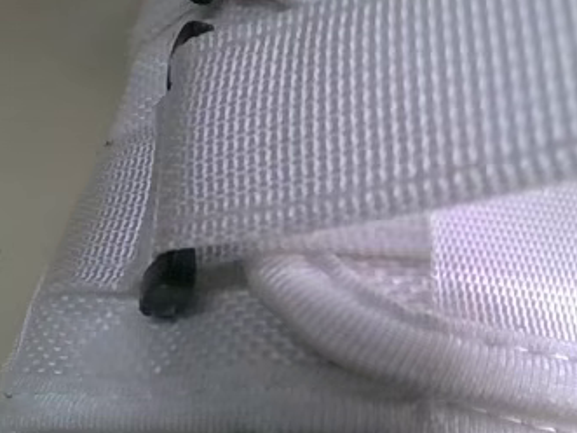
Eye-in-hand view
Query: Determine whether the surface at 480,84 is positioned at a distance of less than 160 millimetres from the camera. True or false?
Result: True
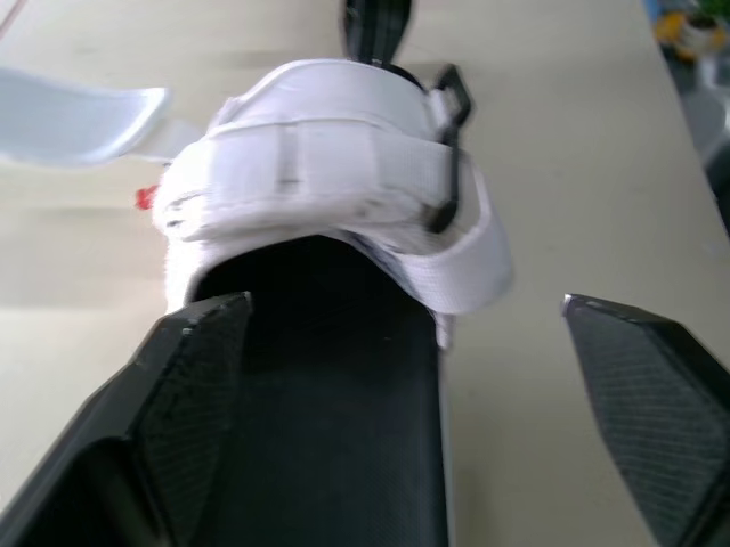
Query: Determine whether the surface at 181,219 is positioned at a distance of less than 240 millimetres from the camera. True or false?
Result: True
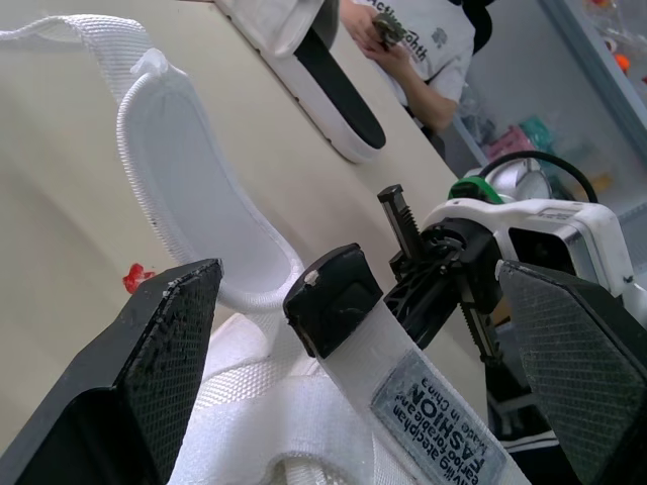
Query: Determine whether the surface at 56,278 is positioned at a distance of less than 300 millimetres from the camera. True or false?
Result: True
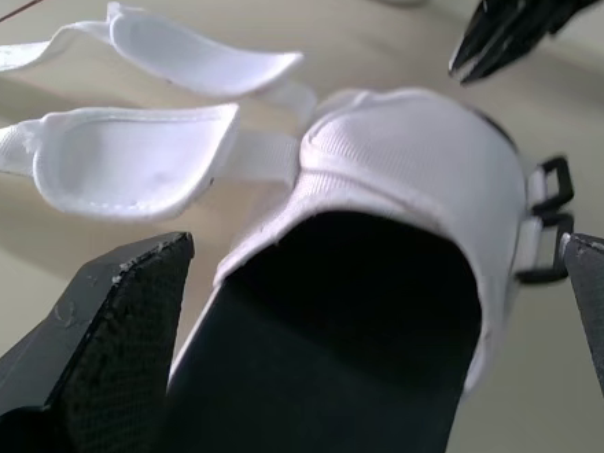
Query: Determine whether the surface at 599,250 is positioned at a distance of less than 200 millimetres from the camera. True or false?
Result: True
